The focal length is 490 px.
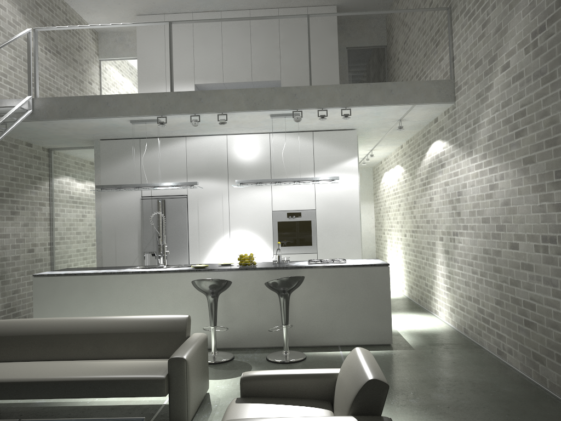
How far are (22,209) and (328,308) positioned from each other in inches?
206

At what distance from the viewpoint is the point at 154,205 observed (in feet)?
25.8

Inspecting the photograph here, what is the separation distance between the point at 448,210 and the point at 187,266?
12.1 ft

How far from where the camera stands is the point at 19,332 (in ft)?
14.1

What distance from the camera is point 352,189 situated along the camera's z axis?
7798 mm

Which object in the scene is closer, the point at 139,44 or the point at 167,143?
the point at 167,143

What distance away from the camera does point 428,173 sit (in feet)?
25.3

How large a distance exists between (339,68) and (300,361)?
7.41 meters

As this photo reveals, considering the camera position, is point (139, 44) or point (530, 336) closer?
point (530, 336)

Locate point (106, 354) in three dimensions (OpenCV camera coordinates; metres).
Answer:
(-1.51, 1.24, 4.20)

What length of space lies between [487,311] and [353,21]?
25.0ft

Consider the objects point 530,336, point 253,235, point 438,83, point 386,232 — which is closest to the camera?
point 530,336

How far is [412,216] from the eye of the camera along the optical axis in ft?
29.1

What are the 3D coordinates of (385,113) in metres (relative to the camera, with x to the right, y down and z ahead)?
(1.47, -1.36, 6.82)

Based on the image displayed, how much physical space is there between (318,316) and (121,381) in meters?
2.84

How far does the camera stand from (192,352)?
3786 millimetres

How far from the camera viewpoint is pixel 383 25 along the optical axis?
1079 centimetres

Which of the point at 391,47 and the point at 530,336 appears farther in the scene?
the point at 391,47

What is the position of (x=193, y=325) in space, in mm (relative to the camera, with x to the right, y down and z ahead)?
(-1060, 1408, 5932)

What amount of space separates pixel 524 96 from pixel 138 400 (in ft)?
14.3

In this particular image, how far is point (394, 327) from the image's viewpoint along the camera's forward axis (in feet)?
22.4

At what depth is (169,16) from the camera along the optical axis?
33.4 feet

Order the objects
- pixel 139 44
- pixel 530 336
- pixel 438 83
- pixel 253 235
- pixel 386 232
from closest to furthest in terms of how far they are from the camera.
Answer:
1. pixel 530 336
2. pixel 438 83
3. pixel 253 235
4. pixel 139 44
5. pixel 386 232
